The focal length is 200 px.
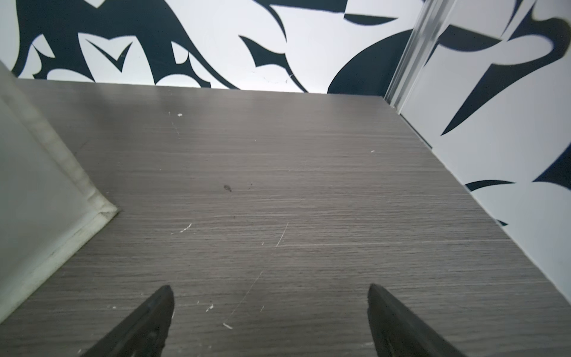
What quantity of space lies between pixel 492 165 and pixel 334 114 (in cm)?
24.5

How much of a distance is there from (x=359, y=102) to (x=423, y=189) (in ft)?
0.758

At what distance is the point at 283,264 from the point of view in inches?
6.97

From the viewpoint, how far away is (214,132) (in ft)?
1.006

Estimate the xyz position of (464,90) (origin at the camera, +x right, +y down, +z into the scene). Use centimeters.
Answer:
(30.2, -13.9, 35.5)

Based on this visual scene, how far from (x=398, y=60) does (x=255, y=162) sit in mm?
390

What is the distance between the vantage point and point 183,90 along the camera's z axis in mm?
402

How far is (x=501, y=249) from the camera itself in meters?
0.219

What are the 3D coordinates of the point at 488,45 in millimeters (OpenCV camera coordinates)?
(310, -189, 324)

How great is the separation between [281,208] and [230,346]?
119 millimetres

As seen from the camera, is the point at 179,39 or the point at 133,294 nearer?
the point at 133,294

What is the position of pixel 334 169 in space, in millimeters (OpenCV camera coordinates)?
(65, -12, 276)

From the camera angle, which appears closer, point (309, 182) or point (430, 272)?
point (430, 272)

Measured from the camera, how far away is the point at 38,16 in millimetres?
345

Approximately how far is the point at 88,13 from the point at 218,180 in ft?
1.339

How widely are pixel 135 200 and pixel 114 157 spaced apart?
87 mm

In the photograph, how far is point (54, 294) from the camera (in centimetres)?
14.3

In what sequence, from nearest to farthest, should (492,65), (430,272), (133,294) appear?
(133,294), (430,272), (492,65)

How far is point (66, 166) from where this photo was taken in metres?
0.150

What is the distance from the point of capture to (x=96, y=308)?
13.9 centimetres

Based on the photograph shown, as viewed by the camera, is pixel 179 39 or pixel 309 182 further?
pixel 179 39

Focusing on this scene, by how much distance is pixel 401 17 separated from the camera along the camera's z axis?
39.1 centimetres

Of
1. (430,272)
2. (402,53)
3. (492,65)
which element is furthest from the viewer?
(402,53)
